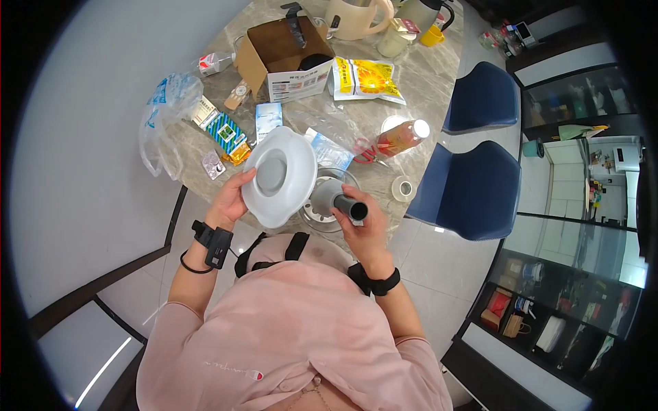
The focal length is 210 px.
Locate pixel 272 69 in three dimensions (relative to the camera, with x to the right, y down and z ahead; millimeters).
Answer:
(-183, -439, 525)

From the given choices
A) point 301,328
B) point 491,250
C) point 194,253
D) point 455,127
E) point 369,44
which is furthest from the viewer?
point 491,250

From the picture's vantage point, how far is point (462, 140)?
1.55m

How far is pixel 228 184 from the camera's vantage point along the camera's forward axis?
34.1 cm

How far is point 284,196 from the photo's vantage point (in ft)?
1.08

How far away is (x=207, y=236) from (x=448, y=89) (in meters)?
0.92

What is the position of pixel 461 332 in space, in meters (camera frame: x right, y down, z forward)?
(1.370, 1.283, 1.638)

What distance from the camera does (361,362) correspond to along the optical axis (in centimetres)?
19.9

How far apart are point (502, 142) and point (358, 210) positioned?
2.25 meters

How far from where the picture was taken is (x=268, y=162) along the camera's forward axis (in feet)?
1.16

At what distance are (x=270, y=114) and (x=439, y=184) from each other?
2.834ft

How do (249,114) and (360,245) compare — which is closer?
(360,245)

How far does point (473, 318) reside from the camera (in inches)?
64.78

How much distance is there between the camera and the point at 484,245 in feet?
5.34

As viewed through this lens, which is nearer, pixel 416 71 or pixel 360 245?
pixel 360 245

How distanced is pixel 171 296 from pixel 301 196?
1.025 ft

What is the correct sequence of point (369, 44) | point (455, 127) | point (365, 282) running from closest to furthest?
point (365, 282) → point (369, 44) → point (455, 127)

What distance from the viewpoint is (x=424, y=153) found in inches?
24.56

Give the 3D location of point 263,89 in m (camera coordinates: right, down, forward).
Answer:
(-0.197, -0.352, 0.515)

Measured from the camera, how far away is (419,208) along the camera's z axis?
37.58 inches

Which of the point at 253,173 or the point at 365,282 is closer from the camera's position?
the point at 253,173

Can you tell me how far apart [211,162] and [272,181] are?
0.927 ft

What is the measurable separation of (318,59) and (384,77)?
0.23 meters
